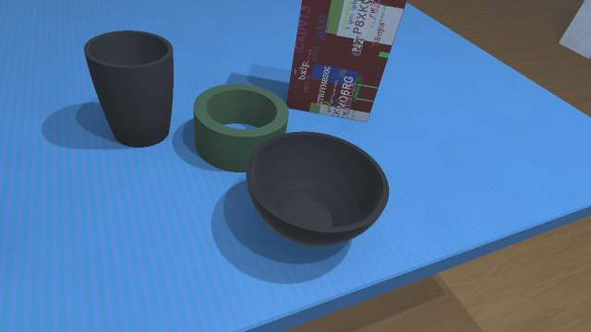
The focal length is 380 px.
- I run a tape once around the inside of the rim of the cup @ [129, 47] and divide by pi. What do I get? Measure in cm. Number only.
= 7
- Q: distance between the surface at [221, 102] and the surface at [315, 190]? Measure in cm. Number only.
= 15
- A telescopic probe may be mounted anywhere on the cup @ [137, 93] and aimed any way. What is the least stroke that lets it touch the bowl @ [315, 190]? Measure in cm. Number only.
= 12
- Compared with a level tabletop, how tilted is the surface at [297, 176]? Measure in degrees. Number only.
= 52
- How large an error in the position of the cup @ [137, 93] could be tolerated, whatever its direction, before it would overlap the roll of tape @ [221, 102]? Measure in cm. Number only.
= 2
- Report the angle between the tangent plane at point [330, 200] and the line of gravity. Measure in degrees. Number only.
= 45
